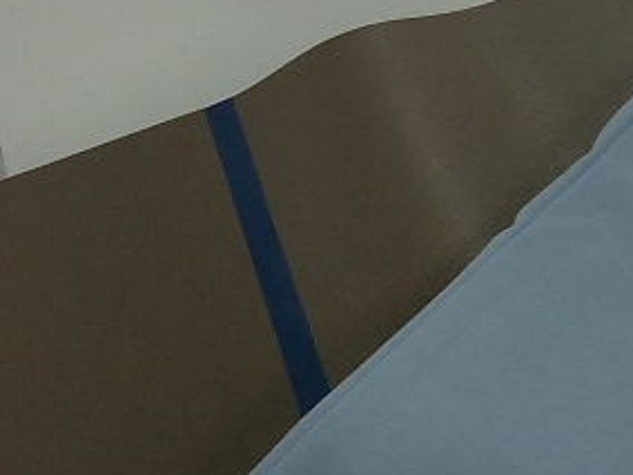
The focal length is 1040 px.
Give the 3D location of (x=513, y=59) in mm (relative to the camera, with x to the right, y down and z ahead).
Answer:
(65, -58, 336)

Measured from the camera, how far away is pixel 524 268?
0.291m

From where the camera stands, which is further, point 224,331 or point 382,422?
point 224,331

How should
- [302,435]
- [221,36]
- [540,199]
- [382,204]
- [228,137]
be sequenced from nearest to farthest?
[302,435] < [540,199] < [382,204] < [228,137] < [221,36]

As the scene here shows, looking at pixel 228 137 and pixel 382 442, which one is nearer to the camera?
pixel 382 442

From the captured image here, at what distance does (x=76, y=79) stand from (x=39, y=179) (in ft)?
0.554

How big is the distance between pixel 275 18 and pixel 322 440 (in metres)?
0.286

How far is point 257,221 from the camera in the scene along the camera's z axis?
324 millimetres

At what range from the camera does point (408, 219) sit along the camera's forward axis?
31.6 cm

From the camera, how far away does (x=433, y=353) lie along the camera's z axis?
278 mm

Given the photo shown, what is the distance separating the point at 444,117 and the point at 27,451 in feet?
0.529

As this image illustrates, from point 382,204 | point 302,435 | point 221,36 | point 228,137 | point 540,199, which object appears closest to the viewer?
point 302,435

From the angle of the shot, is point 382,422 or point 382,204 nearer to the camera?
point 382,422

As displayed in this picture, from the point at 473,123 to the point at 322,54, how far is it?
2.27 inches

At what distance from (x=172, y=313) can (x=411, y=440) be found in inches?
3.41

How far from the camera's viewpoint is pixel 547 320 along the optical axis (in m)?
0.287

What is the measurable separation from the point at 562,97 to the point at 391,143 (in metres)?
0.057

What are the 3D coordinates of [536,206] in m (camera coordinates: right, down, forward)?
(0.063, -0.009, 0.296)

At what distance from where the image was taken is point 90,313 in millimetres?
319

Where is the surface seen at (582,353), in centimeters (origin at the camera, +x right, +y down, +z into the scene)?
(7.3, 3.1, 28.5)

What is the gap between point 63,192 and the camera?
34.1 cm

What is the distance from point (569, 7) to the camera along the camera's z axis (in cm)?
34.2

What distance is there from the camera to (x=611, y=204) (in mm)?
297
